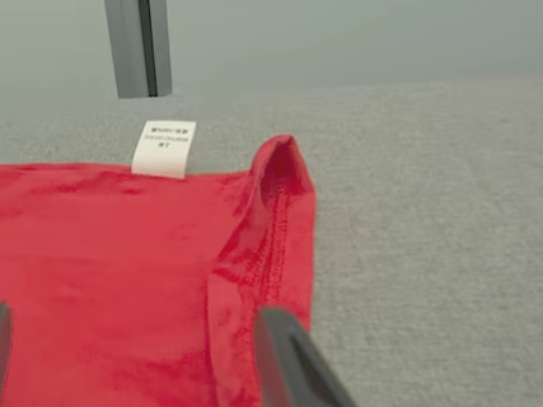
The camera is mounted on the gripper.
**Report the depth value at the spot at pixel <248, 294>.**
214 mm

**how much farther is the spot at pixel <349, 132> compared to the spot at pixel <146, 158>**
70 mm

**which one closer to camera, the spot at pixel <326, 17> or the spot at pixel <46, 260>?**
the spot at pixel <46, 260>

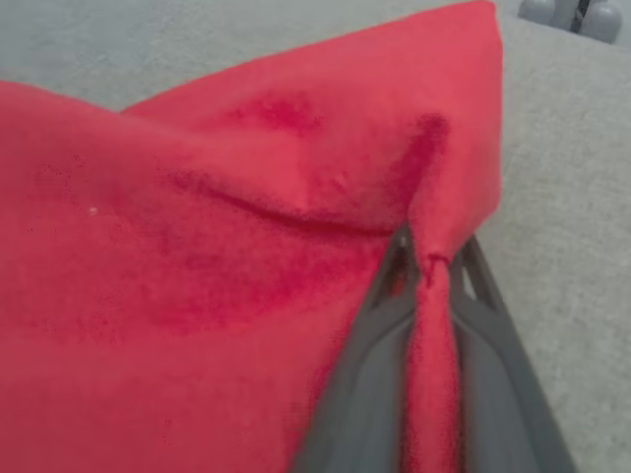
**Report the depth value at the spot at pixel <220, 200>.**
137 mm

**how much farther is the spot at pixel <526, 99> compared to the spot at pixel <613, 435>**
79 mm

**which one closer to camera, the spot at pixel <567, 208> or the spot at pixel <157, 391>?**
the spot at pixel <157, 391>

